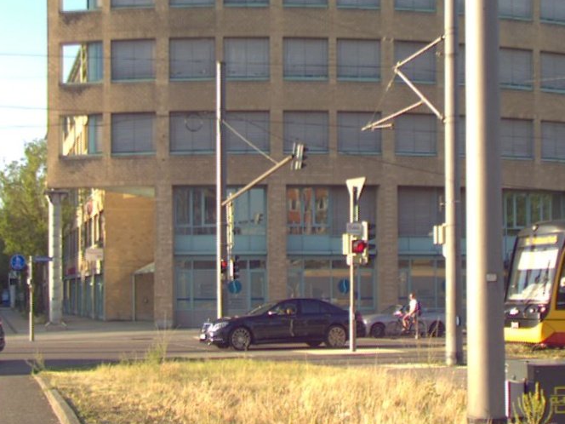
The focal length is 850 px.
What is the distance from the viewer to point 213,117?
4143 cm

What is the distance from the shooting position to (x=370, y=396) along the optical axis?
35.0ft

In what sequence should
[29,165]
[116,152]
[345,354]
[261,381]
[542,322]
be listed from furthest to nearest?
[29,165] > [116,152] > [345,354] > [542,322] > [261,381]

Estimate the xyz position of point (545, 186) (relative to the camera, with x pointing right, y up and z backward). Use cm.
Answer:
(1334, 121, -4496)

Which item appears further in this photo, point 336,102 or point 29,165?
point 29,165

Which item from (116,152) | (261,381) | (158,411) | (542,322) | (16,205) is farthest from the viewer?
(16,205)

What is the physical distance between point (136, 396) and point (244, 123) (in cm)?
3079

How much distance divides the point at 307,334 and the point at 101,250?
30108 mm

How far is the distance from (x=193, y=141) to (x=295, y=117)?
511 centimetres

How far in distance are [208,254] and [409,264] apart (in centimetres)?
1148

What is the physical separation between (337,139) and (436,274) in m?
8.28

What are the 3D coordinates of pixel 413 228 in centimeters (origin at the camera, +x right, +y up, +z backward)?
(640, -85, -4300)

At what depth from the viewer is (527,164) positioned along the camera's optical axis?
1757 inches

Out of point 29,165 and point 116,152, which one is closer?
point 116,152

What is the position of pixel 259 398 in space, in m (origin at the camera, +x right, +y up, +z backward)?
(-0.32, -2.34, -10.89)

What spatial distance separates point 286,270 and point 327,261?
232cm

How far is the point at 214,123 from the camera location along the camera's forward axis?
1630 inches

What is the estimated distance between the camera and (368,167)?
4209 cm

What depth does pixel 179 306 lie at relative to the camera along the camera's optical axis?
135ft

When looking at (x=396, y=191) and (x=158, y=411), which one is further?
(x=396, y=191)

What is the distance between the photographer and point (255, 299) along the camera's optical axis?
41414 mm

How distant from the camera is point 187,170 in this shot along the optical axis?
1614 inches

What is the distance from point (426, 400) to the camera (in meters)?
10.3
